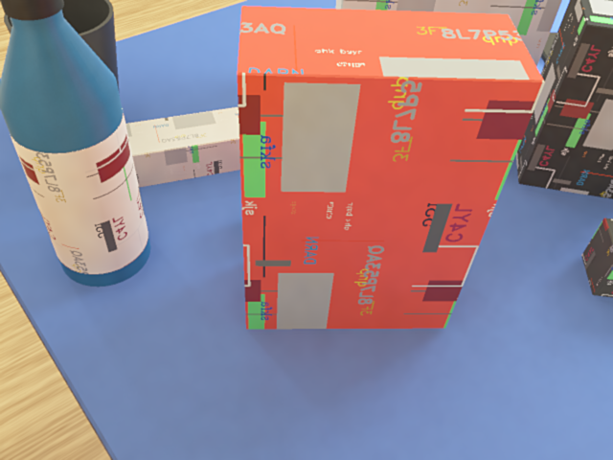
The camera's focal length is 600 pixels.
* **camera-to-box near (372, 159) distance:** 0.308 m
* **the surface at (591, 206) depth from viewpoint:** 0.524 m
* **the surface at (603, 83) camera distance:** 0.455 m
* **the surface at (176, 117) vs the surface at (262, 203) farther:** The surface at (176, 117)
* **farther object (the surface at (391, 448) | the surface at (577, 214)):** The surface at (577, 214)
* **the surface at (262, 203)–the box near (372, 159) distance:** 0.065 m
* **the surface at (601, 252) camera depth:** 0.450 m
